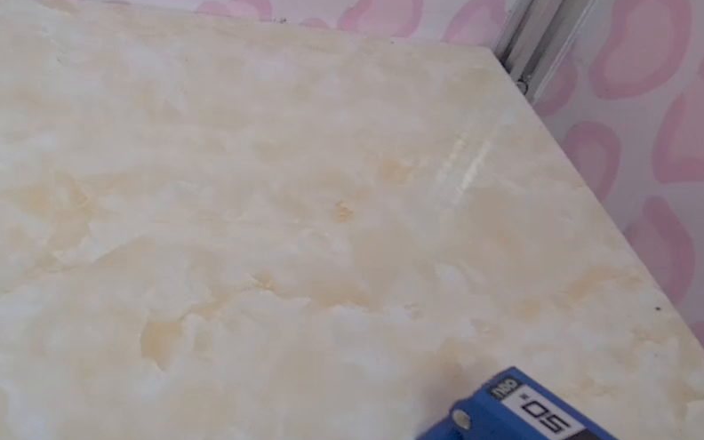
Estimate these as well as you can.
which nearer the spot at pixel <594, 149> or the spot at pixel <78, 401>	The spot at pixel <78, 401>.
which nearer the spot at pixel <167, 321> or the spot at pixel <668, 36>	The spot at pixel <167, 321>.
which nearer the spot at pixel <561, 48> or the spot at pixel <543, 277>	The spot at pixel <543, 277>.
